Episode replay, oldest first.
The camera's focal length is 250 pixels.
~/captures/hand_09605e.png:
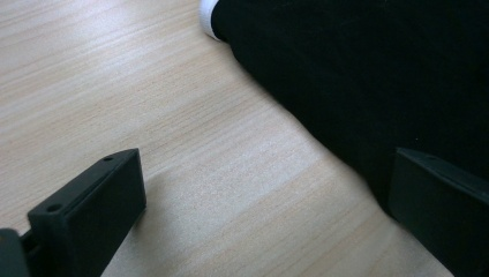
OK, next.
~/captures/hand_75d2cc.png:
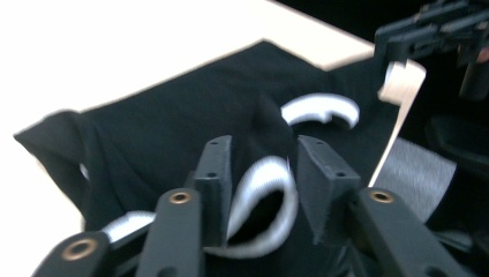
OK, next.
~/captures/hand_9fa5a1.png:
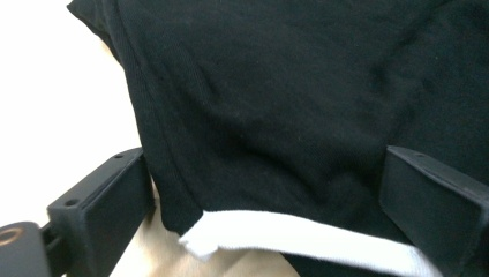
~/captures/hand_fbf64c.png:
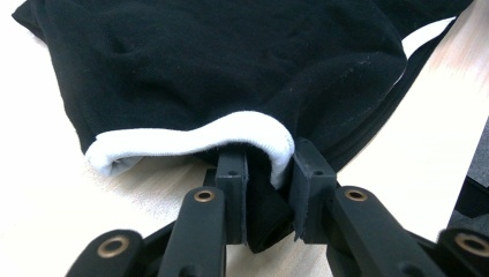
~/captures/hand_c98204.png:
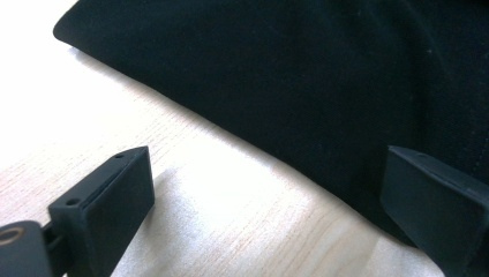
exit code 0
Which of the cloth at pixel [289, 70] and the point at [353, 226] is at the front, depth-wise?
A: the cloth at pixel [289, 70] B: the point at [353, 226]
B

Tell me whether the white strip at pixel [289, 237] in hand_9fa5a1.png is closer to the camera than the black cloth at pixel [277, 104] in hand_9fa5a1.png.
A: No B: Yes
B

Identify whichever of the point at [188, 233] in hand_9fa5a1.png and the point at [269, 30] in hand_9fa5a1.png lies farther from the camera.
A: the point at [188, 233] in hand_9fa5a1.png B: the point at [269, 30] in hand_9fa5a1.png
B

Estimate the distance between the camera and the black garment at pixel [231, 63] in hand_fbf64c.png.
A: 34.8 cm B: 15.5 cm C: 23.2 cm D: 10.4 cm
B

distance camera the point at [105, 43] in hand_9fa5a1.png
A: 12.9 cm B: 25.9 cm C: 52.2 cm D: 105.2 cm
A

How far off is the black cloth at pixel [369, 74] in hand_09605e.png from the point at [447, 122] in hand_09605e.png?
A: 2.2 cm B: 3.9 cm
B

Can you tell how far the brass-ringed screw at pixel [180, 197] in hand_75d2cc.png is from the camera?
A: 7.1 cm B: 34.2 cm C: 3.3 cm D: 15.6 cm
A

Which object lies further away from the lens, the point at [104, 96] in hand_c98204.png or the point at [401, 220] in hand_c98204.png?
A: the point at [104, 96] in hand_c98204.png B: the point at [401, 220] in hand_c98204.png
A

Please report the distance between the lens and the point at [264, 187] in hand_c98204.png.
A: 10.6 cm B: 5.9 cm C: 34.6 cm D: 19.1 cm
A

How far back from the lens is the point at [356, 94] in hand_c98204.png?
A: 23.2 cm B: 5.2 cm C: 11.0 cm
C

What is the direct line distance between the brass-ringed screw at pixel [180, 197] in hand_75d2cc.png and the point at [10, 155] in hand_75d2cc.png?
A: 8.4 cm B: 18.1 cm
B

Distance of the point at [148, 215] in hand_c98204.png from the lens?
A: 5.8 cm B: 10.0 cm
B

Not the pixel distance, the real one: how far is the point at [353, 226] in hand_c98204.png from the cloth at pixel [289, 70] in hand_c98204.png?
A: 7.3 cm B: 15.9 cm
A

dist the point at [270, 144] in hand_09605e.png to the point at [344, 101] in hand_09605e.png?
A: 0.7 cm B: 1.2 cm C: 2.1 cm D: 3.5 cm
D

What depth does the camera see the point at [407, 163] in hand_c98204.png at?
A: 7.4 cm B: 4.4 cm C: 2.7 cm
A

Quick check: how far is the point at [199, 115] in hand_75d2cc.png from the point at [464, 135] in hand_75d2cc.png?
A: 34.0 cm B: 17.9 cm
A

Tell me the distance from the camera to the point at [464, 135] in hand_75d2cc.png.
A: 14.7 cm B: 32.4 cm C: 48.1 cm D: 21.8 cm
B

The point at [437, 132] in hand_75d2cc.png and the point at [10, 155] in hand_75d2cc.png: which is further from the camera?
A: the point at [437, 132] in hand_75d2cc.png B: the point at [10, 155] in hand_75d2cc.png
A

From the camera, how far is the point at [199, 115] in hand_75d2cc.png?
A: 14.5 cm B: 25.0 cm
B

